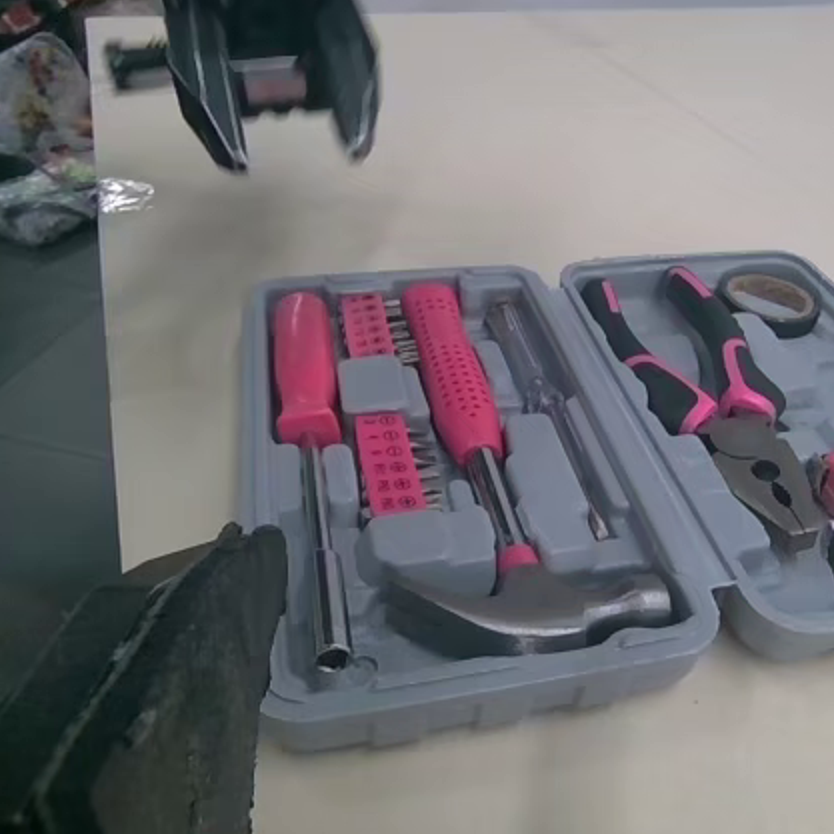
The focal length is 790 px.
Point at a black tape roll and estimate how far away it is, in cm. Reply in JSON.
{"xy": [779, 303], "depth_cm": 33.9}
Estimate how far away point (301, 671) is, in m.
0.191
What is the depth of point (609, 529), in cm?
23.3
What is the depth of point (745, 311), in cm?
32.9
